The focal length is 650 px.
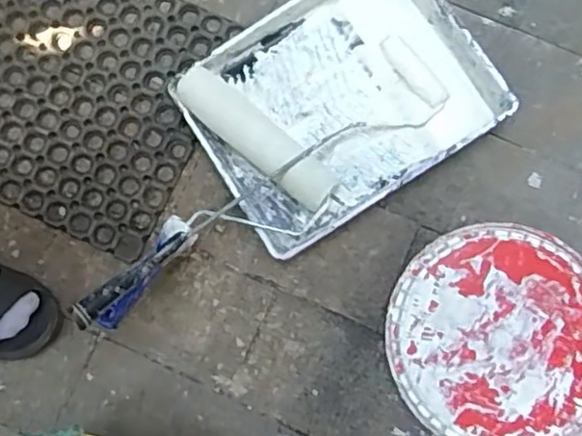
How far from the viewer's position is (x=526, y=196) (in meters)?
0.865

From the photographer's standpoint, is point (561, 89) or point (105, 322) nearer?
point (105, 322)

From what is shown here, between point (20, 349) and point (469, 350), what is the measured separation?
565 mm

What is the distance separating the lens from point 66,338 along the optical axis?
2.728ft

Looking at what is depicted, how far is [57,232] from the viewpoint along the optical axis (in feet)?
2.792

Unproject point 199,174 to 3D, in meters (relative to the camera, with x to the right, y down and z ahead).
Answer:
(-0.122, -0.058, 0.863)

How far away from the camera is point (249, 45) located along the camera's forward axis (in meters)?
0.857

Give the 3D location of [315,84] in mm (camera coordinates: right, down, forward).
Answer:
(33, -179, 862)

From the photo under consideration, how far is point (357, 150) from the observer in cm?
84.9

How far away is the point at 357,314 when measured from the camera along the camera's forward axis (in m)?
0.829

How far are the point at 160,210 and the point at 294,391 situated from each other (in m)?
0.292

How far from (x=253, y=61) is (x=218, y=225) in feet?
0.744

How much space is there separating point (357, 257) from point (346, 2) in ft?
1.139

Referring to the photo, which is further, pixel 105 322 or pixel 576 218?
pixel 576 218

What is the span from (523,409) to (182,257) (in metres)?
0.466

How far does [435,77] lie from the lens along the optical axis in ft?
2.845

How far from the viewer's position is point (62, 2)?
35.30 inches

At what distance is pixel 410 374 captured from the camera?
2.650 ft

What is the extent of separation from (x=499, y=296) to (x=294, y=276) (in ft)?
0.855

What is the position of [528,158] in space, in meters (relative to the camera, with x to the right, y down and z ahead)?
(0.320, -0.081, 0.880)
